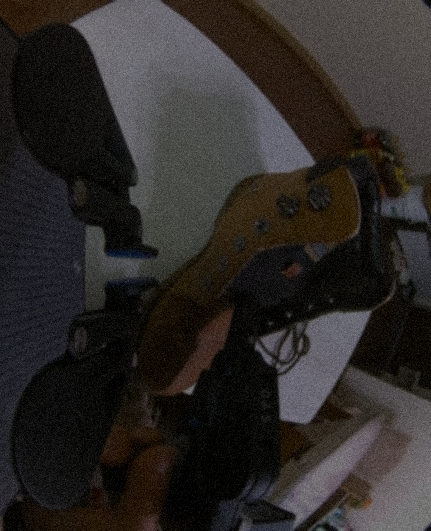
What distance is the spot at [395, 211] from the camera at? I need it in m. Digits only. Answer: 1.56
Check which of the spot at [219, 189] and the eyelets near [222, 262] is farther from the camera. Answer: spot at [219, 189]
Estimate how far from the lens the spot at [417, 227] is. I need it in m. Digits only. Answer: 1.51
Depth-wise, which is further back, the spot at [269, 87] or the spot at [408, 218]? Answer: spot at [408, 218]
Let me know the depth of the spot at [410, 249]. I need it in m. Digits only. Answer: 1.74
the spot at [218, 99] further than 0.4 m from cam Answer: nope
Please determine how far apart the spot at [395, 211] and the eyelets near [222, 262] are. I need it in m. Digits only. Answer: 2.03
